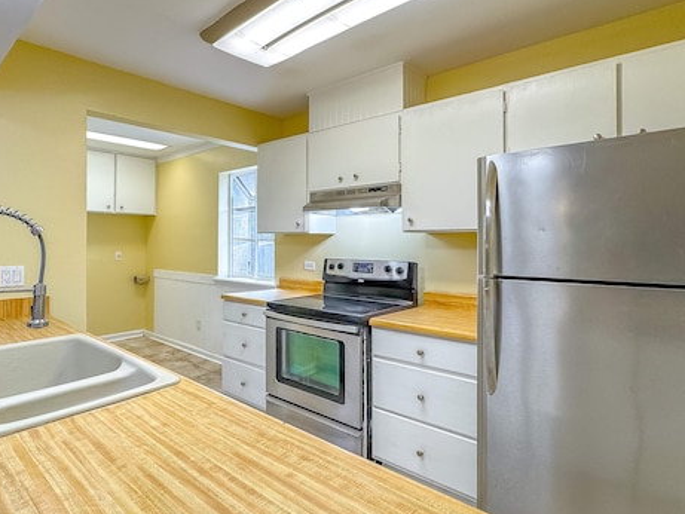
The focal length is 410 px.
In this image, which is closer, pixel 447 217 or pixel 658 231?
pixel 658 231

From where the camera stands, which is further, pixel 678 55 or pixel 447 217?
pixel 447 217

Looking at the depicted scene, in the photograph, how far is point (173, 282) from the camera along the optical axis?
4697 mm

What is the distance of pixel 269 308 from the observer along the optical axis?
2.64 meters

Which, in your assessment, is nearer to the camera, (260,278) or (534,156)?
(534,156)

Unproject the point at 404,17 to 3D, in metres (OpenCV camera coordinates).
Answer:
(0.28, -1.12, 1.92)

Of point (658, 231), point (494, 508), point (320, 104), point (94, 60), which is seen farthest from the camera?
point (320, 104)

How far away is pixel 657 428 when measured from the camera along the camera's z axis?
1.35m

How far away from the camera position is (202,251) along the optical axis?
14.3 feet

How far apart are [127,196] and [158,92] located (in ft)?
8.00

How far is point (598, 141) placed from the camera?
143 cm

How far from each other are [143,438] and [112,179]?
4.47 m

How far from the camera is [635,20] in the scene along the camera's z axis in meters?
2.02

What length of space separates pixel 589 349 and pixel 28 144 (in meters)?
2.64

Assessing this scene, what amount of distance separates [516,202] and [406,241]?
3.88 ft

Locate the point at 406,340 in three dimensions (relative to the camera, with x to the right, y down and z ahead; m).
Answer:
(0.30, 0.41, 2.06)

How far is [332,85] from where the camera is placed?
2.74m

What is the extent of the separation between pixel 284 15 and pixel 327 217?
60.6 inches

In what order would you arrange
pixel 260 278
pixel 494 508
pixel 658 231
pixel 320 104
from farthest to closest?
pixel 260 278, pixel 320 104, pixel 494 508, pixel 658 231

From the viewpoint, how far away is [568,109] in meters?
1.90

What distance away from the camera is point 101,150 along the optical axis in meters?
4.33

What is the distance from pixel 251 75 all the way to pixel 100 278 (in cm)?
343

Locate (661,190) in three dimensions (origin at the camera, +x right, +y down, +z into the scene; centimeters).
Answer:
(95, -20, 132)
